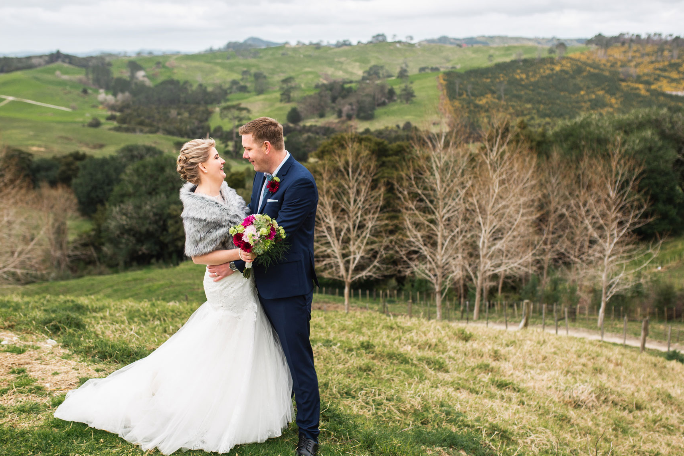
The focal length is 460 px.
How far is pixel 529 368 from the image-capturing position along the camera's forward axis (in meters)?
8.69

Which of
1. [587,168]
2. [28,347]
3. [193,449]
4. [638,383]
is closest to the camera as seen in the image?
[193,449]

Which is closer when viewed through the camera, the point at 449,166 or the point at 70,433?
the point at 70,433

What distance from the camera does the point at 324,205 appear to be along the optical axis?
2724cm

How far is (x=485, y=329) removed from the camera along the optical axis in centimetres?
1154

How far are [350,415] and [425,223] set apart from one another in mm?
21860

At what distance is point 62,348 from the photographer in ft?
20.8

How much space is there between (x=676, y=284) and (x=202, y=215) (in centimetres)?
3508

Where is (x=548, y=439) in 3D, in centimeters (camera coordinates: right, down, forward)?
(256, 261, 574)

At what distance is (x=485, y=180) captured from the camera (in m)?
27.7

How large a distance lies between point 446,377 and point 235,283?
14.1ft

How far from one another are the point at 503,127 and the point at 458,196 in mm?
5074

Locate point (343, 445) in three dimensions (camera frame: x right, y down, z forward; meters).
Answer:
(0.02, 2.12, 4.55)

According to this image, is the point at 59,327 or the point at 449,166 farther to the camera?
the point at 449,166

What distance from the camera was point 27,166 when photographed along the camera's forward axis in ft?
205

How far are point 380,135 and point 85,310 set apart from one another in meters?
61.7

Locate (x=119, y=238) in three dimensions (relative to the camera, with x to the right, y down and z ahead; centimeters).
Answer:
(-2049, 93, 4293)

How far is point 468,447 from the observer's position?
500 cm

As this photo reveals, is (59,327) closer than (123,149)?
Yes

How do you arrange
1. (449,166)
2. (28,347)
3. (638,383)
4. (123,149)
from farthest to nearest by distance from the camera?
(123,149) > (449,166) > (638,383) > (28,347)

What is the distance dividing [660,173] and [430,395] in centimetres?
4458

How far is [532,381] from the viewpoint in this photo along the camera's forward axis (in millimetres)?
7874

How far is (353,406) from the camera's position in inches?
216
